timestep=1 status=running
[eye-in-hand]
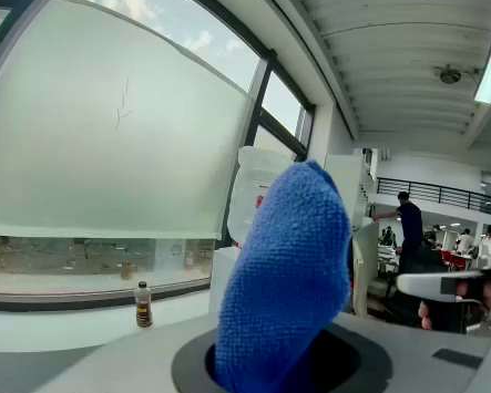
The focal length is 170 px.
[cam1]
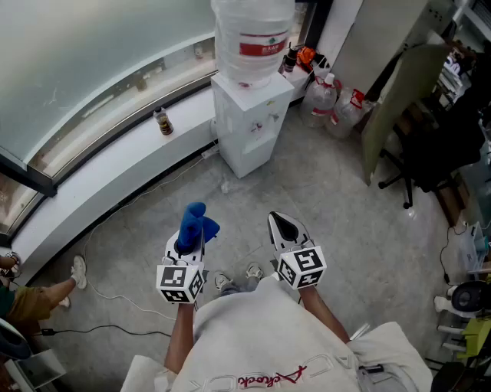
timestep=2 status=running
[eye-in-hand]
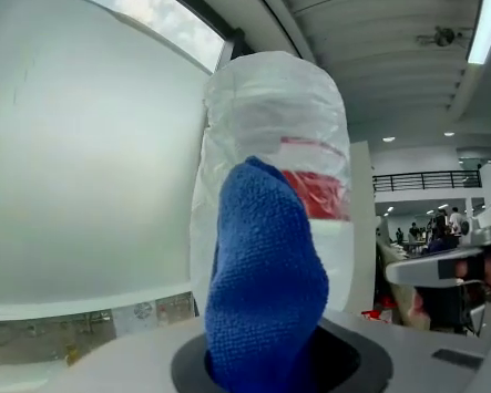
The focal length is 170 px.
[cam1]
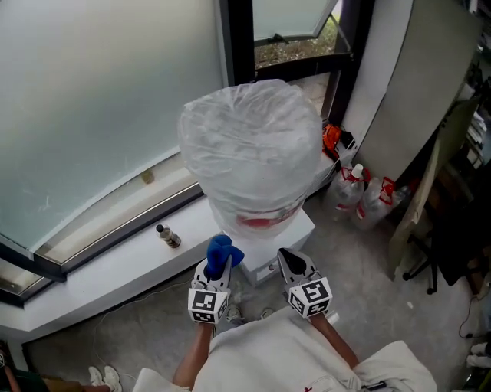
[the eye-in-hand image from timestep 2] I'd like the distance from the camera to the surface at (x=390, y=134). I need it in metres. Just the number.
1.95
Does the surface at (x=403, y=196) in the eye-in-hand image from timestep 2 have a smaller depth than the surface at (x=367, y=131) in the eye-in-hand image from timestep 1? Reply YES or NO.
NO
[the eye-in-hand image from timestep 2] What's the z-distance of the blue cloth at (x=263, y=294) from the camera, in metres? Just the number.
0.05
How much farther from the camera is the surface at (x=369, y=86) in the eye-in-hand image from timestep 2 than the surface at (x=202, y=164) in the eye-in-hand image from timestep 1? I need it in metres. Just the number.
0.41
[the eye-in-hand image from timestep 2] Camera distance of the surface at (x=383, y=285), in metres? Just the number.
0.94
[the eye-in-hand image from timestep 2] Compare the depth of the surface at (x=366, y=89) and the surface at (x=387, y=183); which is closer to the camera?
surface at (x=366, y=89)
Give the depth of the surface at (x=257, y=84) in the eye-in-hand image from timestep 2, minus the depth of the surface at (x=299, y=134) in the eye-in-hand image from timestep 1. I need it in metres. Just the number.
-1.82
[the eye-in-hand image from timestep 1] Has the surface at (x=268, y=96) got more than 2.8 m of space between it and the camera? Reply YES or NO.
NO
